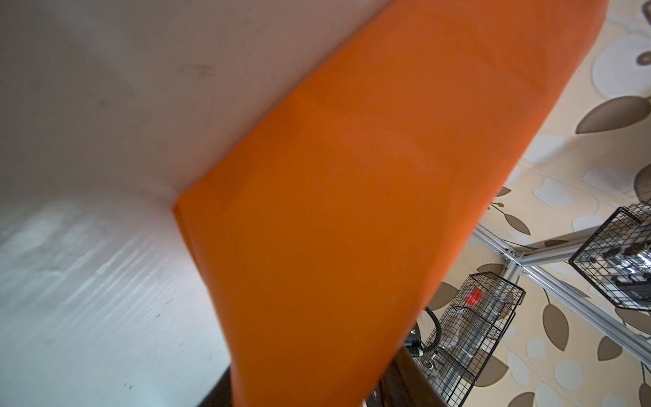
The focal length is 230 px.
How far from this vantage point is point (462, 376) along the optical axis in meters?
0.586

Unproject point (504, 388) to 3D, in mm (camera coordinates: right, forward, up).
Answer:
(509, 642, -494)

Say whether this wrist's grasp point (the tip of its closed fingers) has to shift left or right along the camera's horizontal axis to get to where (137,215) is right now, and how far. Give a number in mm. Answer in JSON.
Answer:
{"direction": "left", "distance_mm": 59}

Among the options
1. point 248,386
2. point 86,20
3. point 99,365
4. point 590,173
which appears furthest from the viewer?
point 590,173

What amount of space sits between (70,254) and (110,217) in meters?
0.013

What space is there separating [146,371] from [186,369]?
0.189ft

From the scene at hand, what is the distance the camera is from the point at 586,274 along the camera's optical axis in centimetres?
37.3

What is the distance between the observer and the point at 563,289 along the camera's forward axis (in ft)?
2.249

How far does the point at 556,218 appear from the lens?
1.772 feet

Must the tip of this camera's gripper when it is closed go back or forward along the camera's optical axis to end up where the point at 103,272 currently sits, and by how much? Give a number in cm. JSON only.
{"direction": "back", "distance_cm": 2.0}

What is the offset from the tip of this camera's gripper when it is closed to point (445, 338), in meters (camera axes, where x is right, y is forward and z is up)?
(0.328, 0.524, -0.296)

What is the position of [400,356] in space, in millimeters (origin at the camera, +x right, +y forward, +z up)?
(24, 71, -45)

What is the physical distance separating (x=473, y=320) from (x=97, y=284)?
794 mm

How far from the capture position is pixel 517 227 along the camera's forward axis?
0.653 meters

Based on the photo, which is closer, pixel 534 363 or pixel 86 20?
pixel 86 20

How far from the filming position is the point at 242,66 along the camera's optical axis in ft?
0.225

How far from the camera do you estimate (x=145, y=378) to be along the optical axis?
5.42 inches

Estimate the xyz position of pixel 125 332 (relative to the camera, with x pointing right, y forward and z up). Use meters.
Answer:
(-0.088, 0.099, -0.054)

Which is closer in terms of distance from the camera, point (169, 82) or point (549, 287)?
point (169, 82)

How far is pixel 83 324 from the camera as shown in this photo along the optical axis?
0.261ft

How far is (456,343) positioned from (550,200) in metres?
0.403

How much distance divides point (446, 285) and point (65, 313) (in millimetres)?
856

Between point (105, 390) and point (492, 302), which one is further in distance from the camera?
point (492, 302)

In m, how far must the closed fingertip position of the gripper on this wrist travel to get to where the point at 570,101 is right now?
0.524

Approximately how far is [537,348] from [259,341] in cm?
95.6

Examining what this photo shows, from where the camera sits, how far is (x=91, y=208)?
0.060 m

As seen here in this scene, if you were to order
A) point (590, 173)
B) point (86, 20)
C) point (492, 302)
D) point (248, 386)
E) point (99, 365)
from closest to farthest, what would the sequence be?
1. point (86, 20)
2. point (248, 386)
3. point (99, 365)
4. point (590, 173)
5. point (492, 302)
